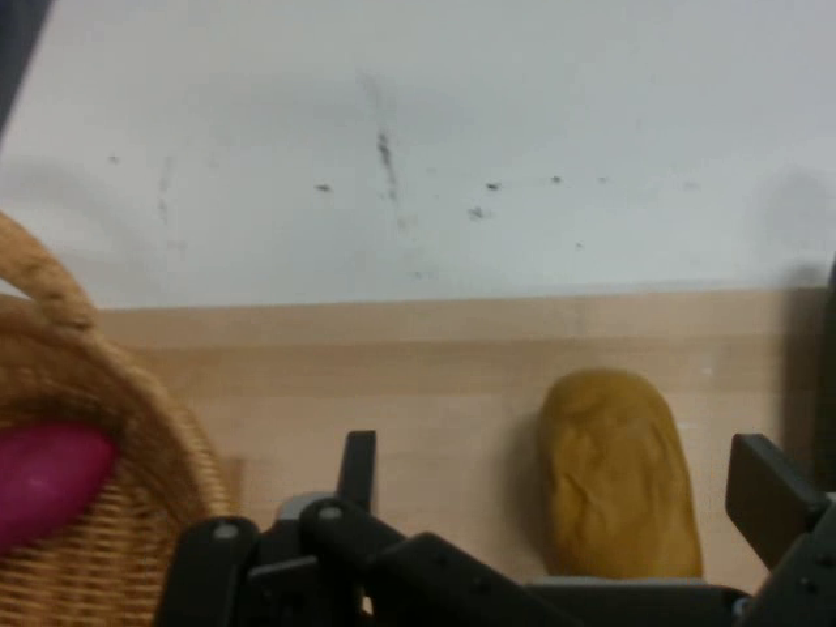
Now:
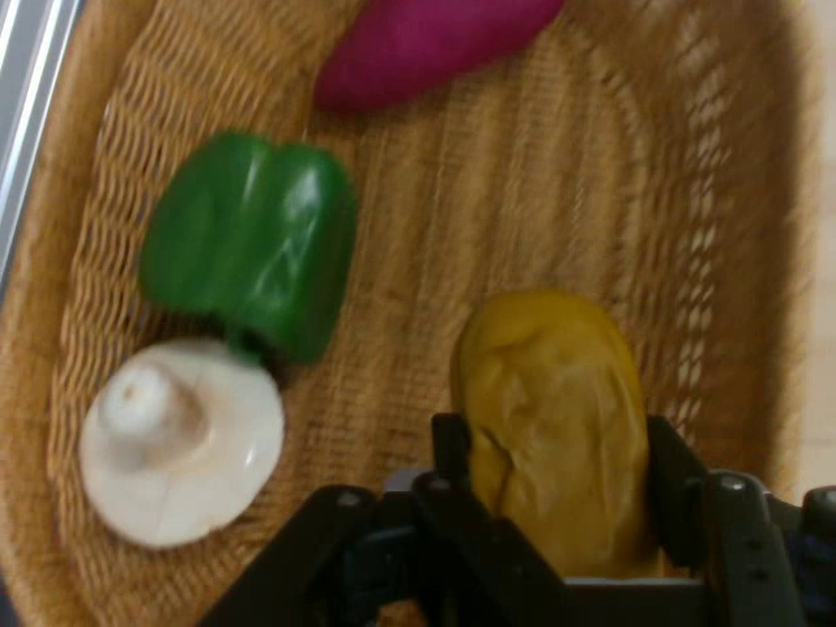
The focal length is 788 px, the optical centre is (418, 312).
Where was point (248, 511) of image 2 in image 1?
out of view
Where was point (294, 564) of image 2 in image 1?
on the gripper
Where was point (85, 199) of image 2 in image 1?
out of view
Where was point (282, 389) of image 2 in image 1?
out of view
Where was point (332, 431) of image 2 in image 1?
out of view
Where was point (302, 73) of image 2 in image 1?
out of view
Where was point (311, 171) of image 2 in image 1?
out of view
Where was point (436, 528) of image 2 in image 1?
on the gripper
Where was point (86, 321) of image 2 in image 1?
out of view
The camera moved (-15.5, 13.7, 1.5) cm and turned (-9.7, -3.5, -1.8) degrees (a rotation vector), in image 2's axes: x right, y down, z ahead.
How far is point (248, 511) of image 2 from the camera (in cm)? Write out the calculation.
Same point in image 1: out of view, so can't triangulate
Depth ≈ 33.6 cm
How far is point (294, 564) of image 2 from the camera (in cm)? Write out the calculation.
Same point in image 1: it moves with the camera, so can't triangulate
Depth ≈ 11.3 cm
